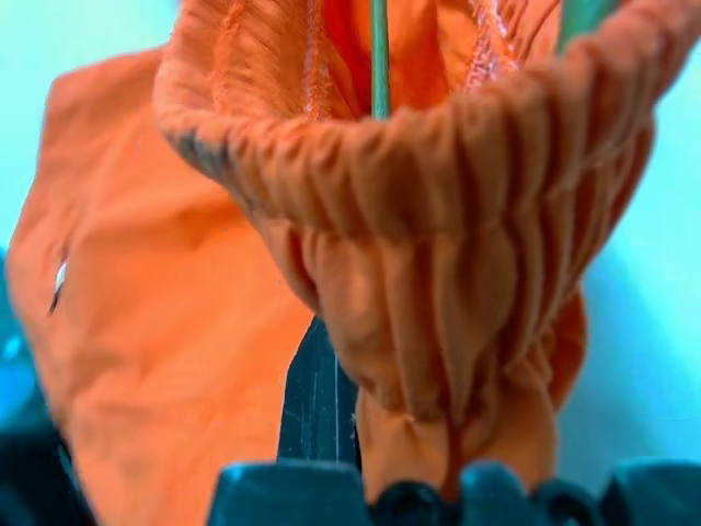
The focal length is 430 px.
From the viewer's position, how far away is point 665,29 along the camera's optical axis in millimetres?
77

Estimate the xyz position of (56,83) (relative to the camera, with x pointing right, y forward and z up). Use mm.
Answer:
(-174, 258, 105)

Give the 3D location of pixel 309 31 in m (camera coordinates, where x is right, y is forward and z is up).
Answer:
(-0.011, 0.127, 0.066)

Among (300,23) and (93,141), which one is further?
(93,141)

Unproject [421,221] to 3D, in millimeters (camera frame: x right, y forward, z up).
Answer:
(14, 81, 7)

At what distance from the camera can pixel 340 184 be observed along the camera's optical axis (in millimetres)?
79

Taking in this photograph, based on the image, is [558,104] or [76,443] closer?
[558,104]

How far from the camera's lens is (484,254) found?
0.279 feet

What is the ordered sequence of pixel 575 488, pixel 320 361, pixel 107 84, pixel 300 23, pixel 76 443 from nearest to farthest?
pixel 575 488
pixel 320 361
pixel 300 23
pixel 76 443
pixel 107 84

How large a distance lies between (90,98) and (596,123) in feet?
0.901

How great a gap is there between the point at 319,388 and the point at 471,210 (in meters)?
0.042

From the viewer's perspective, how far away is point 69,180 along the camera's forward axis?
0.798 ft

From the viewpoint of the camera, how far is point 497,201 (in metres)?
0.081

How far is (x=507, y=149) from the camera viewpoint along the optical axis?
7.6 cm

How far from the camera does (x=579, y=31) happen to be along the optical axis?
0.293ft

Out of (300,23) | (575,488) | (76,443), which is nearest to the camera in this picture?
(575,488)

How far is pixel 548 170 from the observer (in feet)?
0.264

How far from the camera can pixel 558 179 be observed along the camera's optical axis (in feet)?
0.268

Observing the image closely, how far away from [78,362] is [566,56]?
221 mm

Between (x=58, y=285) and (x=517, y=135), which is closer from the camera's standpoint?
(x=517, y=135)

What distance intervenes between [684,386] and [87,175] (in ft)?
0.972

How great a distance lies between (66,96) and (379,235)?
0.857 feet
